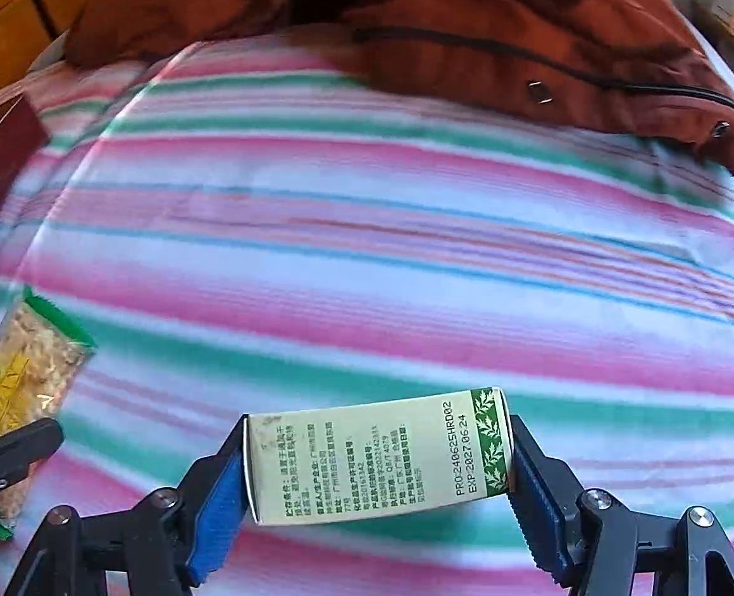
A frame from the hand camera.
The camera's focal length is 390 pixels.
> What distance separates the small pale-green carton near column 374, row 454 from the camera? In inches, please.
3.4 inches
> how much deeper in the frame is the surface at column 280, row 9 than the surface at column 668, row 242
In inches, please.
3.3 inches
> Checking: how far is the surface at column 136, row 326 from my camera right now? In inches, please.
5.6 inches
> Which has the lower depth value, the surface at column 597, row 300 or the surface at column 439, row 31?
the surface at column 597, row 300
